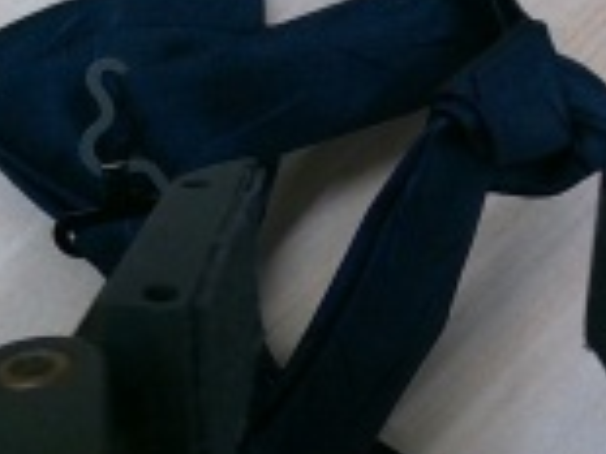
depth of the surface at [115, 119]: 12.1 centimetres
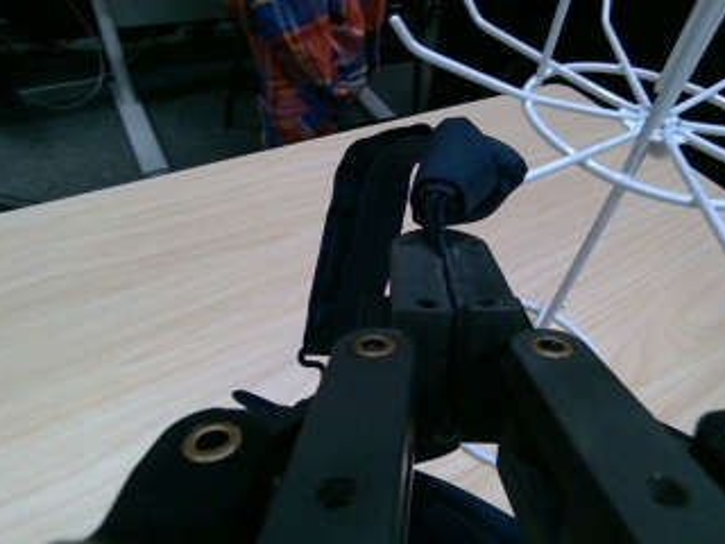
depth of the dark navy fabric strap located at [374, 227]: 14.6 centimetres
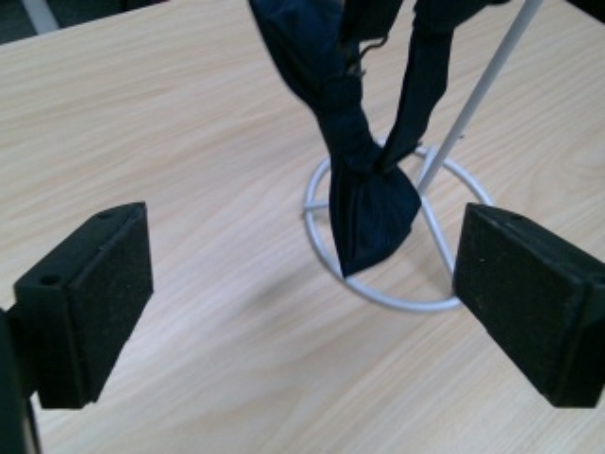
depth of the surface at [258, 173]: 29.6 centimetres
